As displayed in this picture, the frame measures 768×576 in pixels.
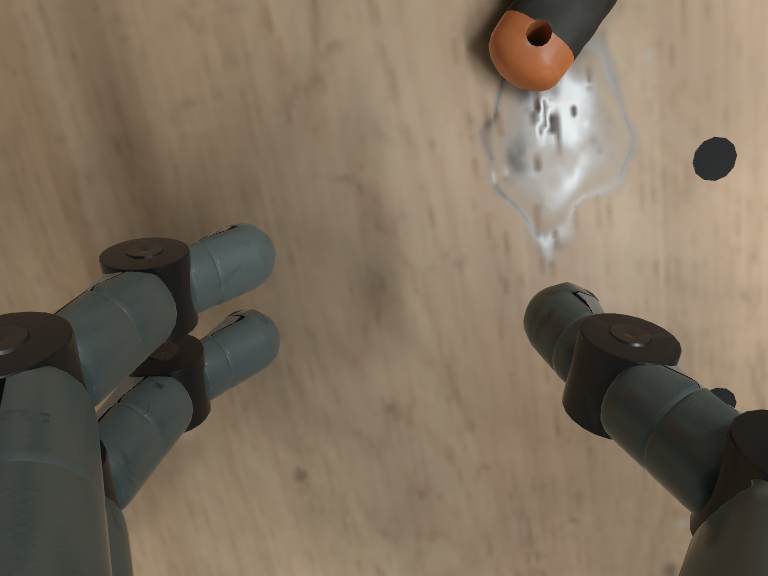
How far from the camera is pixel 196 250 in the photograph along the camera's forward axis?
0.349 ft

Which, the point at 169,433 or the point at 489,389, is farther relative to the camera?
the point at 489,389

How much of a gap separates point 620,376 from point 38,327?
9.4 centimetres

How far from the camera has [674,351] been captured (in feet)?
0.322

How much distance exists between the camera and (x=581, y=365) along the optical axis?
10.3 cm

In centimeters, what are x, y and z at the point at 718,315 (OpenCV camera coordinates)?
(15.8, 1.3, 25.1)

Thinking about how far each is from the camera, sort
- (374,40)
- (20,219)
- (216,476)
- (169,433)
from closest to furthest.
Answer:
(169,433)
(374,40)
(20,219)
(216,476)

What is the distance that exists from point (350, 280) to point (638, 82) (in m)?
0.150

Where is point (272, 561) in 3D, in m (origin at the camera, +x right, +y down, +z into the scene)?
(-0.061, 0.149, 0.290)

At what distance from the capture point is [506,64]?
0.200 m

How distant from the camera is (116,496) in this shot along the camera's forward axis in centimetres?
8.9

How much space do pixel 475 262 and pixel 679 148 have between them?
0.329 ft

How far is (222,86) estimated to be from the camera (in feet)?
0.742

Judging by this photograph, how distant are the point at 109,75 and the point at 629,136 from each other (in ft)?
0.735

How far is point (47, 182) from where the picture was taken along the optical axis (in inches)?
9.34

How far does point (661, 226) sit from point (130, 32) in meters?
0.244

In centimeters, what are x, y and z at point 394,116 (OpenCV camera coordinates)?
(0.5, -7.4, 22.9)

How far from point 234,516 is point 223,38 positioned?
23.3 cm

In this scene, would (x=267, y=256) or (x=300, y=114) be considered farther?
(x=300, y=114)

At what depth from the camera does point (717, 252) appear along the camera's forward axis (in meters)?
0.243

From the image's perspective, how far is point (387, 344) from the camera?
0.841 ft

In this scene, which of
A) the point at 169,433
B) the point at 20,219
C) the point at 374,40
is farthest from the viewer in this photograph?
the point at 20,219
